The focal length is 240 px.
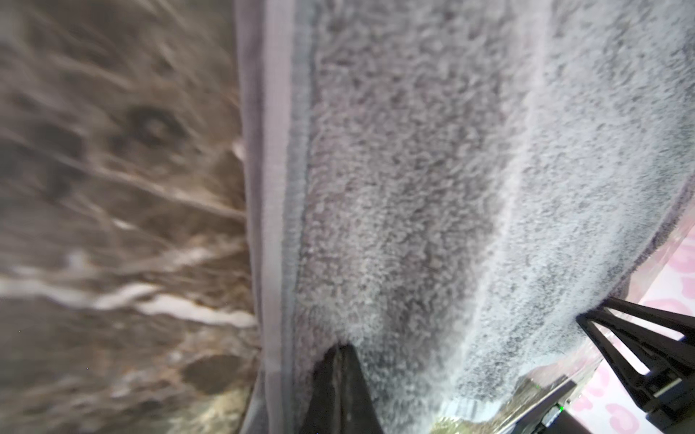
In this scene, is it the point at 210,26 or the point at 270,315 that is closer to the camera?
the point at 210,26

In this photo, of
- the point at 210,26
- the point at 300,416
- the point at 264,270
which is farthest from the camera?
the point at 300,416

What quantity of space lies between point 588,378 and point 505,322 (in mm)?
664

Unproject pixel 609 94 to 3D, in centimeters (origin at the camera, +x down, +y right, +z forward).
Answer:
(-4.4, 10.5, 9.4)

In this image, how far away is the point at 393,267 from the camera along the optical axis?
83 mm

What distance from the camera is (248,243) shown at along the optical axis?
0.197ft

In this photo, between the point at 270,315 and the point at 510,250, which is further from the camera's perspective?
the point at 510,250

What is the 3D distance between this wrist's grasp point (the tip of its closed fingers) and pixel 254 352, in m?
0.034

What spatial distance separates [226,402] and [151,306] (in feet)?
0.140

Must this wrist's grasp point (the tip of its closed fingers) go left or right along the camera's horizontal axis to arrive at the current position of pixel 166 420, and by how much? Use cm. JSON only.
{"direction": "left", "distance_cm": 4.9}

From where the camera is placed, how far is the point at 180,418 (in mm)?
72

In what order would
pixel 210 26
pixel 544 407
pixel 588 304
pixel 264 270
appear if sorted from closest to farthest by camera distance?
1. pixel 210 26
2. pixel 264 270
3. pixel 588 304
4. pixel 544 407

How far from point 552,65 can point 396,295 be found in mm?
87

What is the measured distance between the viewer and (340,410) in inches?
2.57

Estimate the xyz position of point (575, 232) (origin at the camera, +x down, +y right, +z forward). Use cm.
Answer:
(0.8, 13.0, 13.3)

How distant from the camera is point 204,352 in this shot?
6.7cm

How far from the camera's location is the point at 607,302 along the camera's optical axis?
23.6cm

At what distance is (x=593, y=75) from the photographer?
8.7 cm

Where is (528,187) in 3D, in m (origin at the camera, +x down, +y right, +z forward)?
(-0.011, 0.077, 0.098)

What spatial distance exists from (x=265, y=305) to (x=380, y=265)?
1.48 inches

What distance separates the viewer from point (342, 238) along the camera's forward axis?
7.0 centimetres

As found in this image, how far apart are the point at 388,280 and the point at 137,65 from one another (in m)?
0.081

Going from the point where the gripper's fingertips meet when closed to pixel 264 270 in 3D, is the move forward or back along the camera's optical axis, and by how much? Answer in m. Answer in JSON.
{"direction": "back", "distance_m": 0.030}

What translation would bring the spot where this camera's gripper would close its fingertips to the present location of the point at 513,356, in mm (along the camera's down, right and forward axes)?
(45, 129, 84)

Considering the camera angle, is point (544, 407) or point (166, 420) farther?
point (544, 407)

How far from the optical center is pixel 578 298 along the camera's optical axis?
196 millimetres
